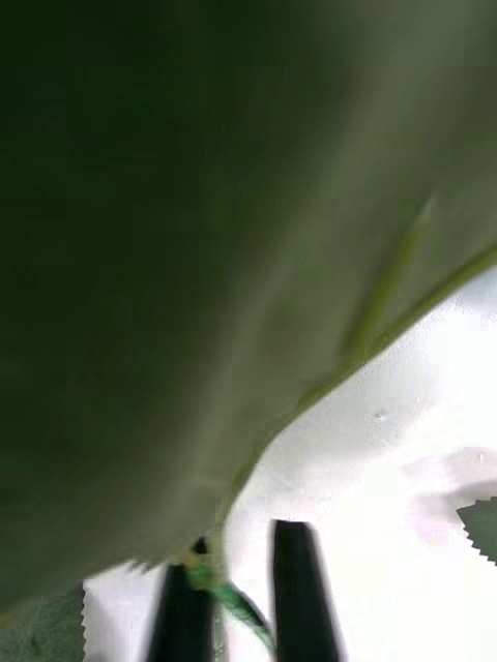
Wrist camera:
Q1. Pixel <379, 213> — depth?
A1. 94 mm

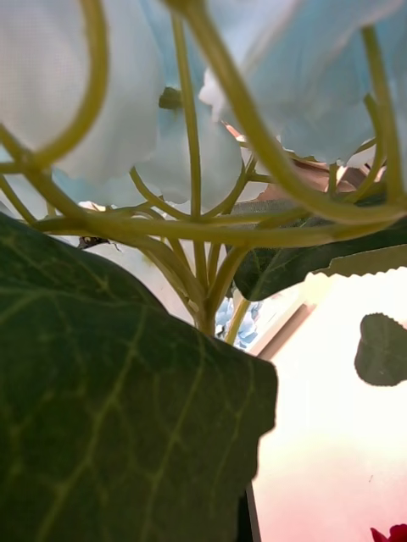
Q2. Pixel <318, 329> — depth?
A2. 563 mm

